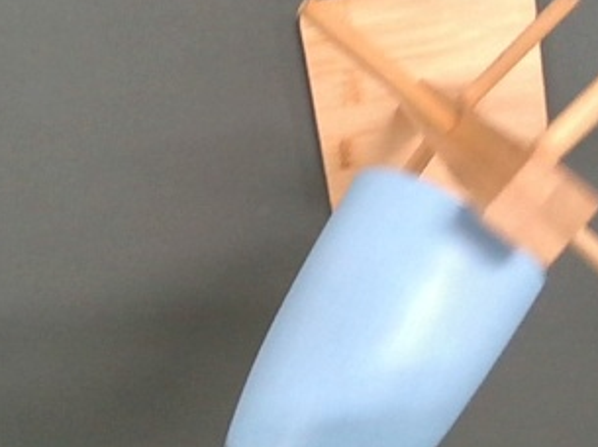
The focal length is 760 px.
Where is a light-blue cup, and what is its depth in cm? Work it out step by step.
Location: (406, 302)
Edges: (286, 297), (462, 409)
Size in the image = sqrt((462 - 286)^2 + (409 - 297)^2) = 209 px
Actual size: about 6.8 cm
Distance = focal length * actual size / size in the image = 760 * 6.8 / 209 = 24.7 cm
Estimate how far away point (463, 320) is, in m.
0.233
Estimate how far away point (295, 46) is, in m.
0.540
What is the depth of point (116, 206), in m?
0.568
